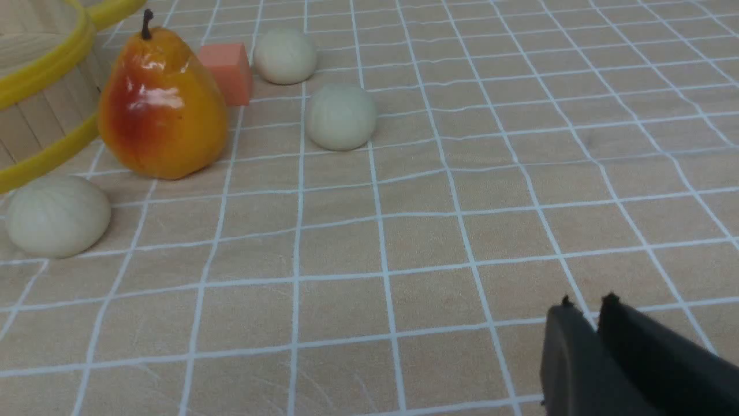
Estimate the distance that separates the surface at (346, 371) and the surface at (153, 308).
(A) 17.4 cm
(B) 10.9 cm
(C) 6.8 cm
(B)
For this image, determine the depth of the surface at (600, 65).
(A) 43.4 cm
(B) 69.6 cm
(A)
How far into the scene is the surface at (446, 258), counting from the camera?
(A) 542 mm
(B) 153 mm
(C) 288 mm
(C)
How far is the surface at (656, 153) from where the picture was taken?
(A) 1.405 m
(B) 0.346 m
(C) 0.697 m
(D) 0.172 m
(B)
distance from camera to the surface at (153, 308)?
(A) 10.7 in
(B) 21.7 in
(A)
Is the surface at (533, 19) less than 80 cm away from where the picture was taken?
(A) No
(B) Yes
(B)
